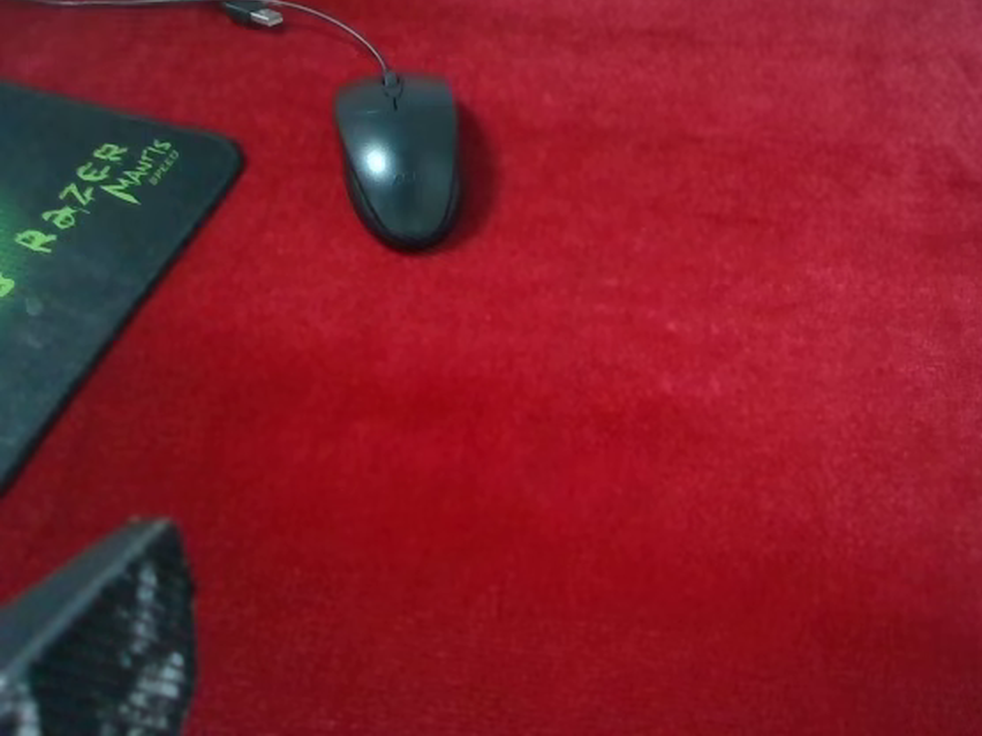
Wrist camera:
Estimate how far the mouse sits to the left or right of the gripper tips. 2.7 inches to the left
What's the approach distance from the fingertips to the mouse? 15.2 inches
